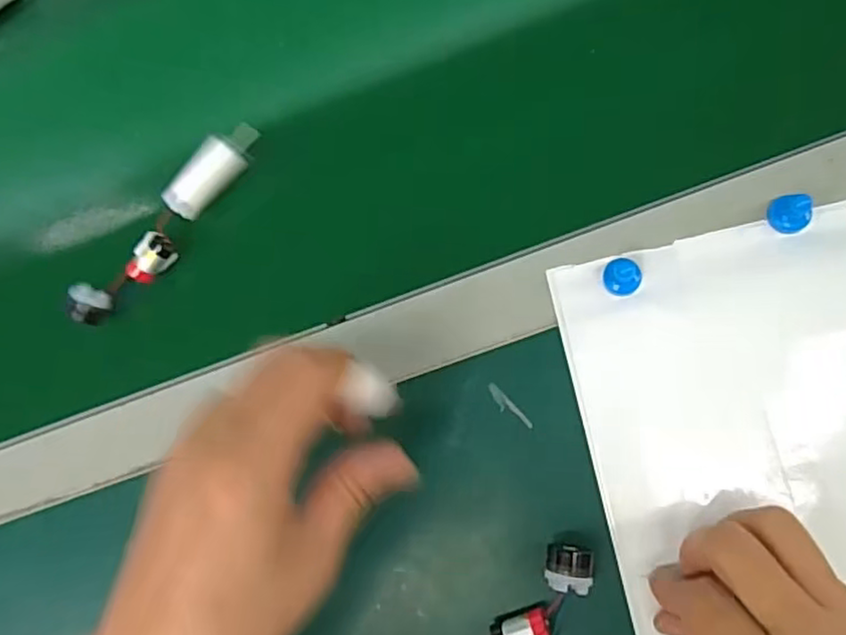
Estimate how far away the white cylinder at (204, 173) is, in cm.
38.9
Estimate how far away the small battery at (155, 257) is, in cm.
38.9
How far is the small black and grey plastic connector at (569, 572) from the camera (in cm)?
30.7
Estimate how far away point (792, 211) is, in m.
0.31
